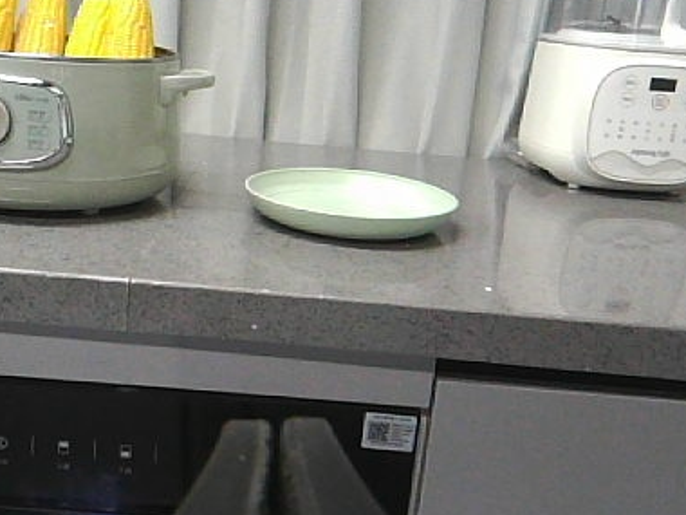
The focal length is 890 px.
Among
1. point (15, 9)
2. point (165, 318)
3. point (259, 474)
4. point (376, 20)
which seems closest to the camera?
point (259, 474)

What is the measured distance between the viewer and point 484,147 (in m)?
1.26

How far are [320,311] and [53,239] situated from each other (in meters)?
0.23

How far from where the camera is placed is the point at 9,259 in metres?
0.64

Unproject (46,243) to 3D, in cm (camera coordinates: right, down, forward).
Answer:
(-23.0, -1.1, 68.0)

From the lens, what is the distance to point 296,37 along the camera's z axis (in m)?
1.22

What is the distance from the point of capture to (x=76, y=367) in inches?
25.57

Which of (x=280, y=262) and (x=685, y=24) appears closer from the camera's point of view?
(x=280, y=262)

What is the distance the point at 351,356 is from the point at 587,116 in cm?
52.5

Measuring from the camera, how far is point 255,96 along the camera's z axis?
1218mm

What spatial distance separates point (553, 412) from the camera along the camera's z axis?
67.4 centimetres

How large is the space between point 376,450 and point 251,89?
0.67 m

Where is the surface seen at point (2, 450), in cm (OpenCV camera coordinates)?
(-26.1, 14.9, 67.0)

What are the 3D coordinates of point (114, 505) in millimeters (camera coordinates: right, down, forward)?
(-179, 194, 689)

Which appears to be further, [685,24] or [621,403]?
[685,24]

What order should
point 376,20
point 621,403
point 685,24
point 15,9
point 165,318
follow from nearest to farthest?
point 165,318 → point 621,403 → point 15,9 → point 685,24 → point 376,20

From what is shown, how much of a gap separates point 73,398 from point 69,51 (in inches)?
14.40

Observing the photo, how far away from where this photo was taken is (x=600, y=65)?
1033 mm

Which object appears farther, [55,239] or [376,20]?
[376,20]

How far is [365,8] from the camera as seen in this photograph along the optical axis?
3.925ft

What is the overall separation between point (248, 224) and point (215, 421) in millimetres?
196

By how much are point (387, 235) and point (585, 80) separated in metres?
0.41

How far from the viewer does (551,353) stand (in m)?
0.65
